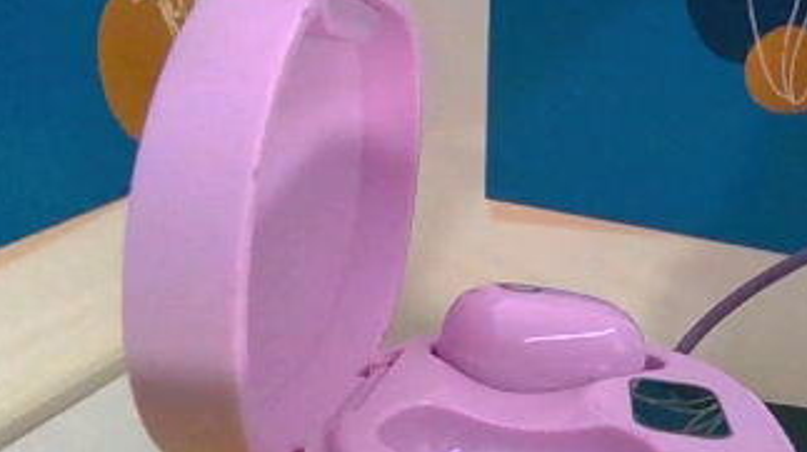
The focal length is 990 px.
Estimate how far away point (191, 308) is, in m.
0.07
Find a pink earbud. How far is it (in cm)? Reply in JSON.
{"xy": [520, 338], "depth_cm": 8.9}
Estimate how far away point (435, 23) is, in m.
0.77
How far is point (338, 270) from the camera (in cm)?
10.2
